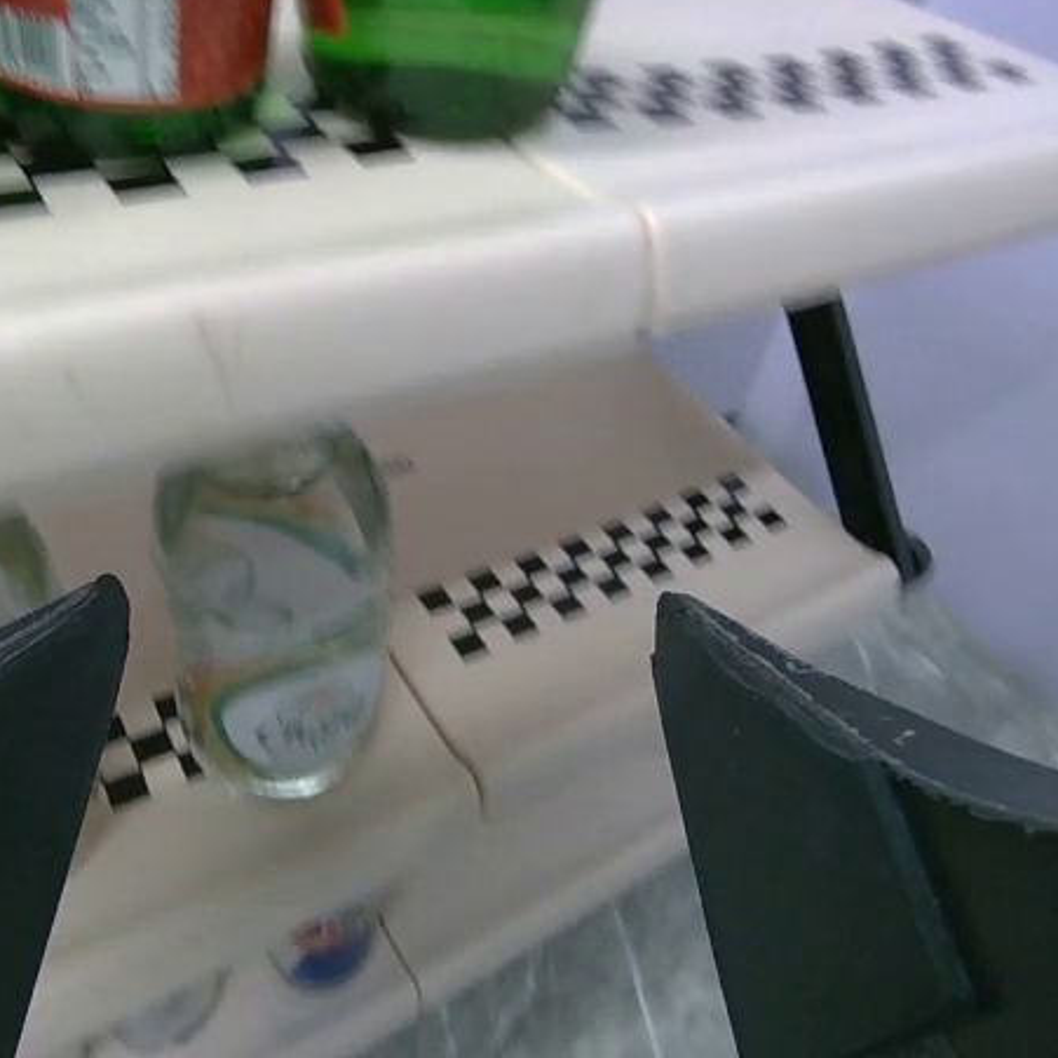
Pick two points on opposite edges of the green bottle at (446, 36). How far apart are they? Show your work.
Real size ≈ 5.7 cm
Endpoints: (308, 36), (580, 36)
Apparent size = 580 − 308 = 272 px
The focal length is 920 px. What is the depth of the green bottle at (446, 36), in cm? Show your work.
Depth = focal length × real size / apparent size = 920 × 5.7 / 272 = 19.3 cm
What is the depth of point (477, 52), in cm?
18.3
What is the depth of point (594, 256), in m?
0.169
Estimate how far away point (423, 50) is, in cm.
18.2
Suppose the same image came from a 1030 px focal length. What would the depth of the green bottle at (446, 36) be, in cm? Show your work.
Depth = focal length × real size / apparent size = 1030 × 5.7 / 272 = 21.6 cm
